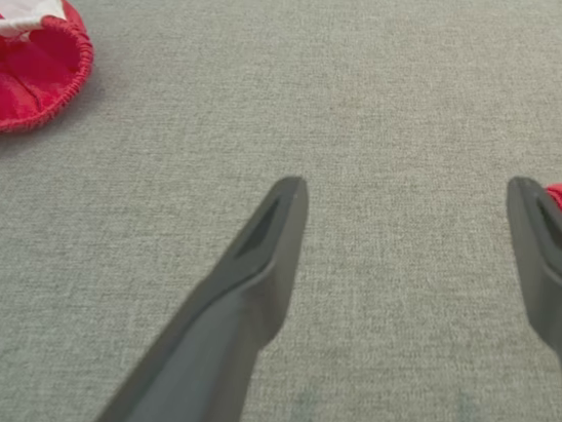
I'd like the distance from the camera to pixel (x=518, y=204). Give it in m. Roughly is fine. It's 0.09 m away.
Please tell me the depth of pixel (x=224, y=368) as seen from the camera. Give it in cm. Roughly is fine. About 7 cm.
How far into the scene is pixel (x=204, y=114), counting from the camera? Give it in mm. Its depth is about 247 mm.
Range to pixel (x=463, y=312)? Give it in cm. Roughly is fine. Its depth is about 16 cm.
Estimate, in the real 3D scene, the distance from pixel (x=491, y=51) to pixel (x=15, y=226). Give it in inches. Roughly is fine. That's roughly 10 in.
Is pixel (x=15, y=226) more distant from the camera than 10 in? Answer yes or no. No
